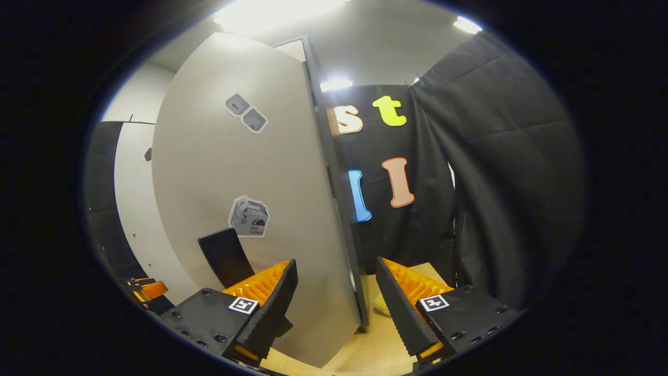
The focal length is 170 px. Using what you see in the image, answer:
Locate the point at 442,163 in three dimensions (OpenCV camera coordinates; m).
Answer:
(0.654, -0.192, 0.847)

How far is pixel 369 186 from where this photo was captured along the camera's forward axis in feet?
2.96

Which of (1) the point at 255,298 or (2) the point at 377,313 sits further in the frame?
(2) the point at 377,313

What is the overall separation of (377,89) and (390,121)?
32.3cm

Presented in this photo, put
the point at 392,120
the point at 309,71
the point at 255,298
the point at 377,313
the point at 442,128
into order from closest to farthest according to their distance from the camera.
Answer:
1. the point at 255,298
2. the point at 309,71
3. the point at 377,313
4. the point at 442,128
5. the point at 392,120

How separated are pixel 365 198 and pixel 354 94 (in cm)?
77.2

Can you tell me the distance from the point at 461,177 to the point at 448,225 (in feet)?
1.14

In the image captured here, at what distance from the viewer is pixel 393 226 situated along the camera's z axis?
91.8cm

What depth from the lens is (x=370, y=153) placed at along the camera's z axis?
907 millimetres

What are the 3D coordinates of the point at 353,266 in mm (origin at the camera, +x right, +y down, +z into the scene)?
(36, 166, 297)

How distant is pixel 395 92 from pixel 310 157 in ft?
3.62

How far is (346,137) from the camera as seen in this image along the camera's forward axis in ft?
2.94

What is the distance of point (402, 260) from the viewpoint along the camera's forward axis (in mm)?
957

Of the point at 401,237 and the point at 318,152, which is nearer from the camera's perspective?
the point at 318,152

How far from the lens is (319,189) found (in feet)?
0.91

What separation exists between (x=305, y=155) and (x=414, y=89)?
1172 mm

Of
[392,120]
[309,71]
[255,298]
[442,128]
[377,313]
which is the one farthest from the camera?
[392,120]

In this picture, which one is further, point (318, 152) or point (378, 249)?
point (378, 249)

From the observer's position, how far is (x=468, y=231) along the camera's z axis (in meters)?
0.71

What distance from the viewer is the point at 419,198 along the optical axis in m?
0.94

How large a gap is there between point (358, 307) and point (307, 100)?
1.785 feet

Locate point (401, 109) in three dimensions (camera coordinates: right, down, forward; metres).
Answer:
(0.447, -0.622, 0.931)

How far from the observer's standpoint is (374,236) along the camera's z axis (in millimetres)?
907
